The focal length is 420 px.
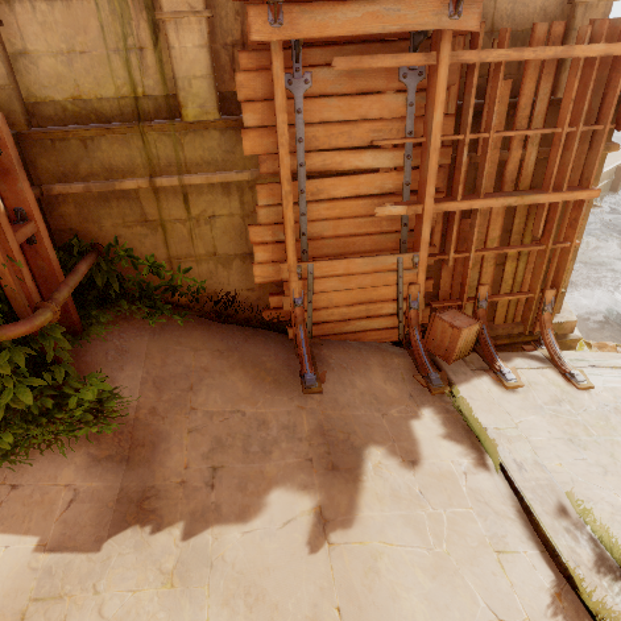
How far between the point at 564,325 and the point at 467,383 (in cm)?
283

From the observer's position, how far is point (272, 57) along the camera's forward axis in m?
4.97

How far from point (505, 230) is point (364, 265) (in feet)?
8.27

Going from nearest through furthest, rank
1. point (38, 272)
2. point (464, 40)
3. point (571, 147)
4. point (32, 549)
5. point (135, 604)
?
point (135, 604) → point (32, 549) → point (38, 272) → point (464, 40) → point (571, 147)

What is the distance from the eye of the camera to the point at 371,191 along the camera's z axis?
6.19 meters

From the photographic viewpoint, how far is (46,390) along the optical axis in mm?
4854

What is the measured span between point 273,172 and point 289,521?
4369 millimetres

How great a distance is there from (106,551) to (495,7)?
300 inches

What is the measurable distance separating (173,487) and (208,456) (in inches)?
19.8

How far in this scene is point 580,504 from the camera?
4.60 metres

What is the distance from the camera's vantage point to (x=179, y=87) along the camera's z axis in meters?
5.35

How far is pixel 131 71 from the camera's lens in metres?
5.30

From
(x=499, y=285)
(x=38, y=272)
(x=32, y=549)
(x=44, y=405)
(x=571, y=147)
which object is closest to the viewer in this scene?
(x=32, y=549)

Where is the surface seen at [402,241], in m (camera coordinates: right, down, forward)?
(1.44, -1.06, 6.61)

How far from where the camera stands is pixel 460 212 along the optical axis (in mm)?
6594

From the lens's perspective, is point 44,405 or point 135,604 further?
point 44,405

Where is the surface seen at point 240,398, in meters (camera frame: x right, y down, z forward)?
(-0.93, 1.18, 5.55)

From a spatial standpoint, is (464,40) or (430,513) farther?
(464,40)

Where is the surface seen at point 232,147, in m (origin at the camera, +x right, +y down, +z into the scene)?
(-1.06, -2.21, 5.77)

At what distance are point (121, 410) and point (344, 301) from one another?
3.53 meters

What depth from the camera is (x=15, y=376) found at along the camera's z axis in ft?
14.8

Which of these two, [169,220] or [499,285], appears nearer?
[169,220]

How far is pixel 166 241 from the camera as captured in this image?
626 cm
